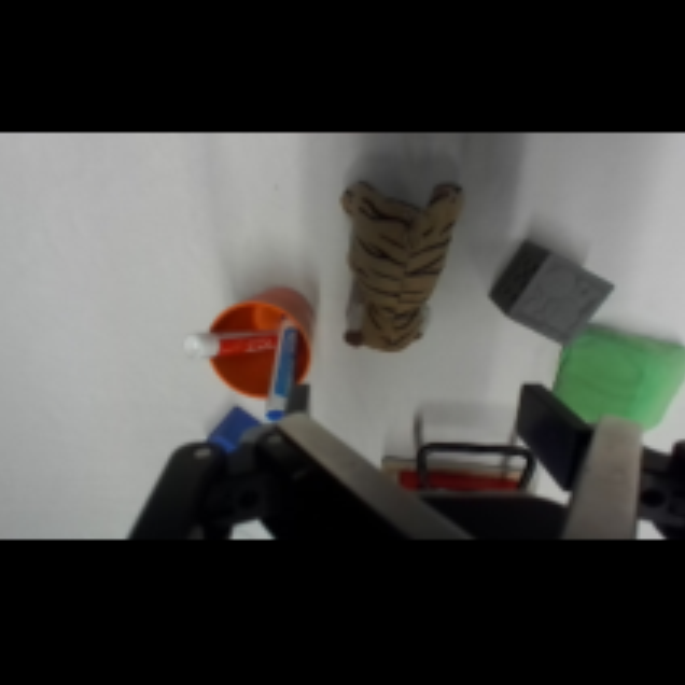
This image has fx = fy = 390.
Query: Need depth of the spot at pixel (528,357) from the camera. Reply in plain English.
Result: The spot at pixel (528,357) has a depth from the camera of 14.7 in.
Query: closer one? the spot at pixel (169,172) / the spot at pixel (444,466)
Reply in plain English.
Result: Of the spot at pixel (169,172) and the spot at pixel (444,466), the one in front from the camera's view is the spot at pixel (169,172).
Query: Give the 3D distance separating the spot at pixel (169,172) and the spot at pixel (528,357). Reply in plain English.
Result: The distance from the spot at pixel (169,172) to the spot at pixel (528,357) is 14.3 in.
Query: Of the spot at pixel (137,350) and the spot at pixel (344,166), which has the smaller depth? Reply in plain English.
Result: Depth-wise, of the spot at pixel (137,350) and the spot at pixel (344,166), the nearer is the spot at pixel (344,166).
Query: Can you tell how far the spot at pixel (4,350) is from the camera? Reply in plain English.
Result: The depth at the spot at pixel (4,350) is 16.4 in.
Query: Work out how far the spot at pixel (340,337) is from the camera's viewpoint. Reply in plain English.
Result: The distance from the camera to the spot at pixel (340,337) is 14.9 in.
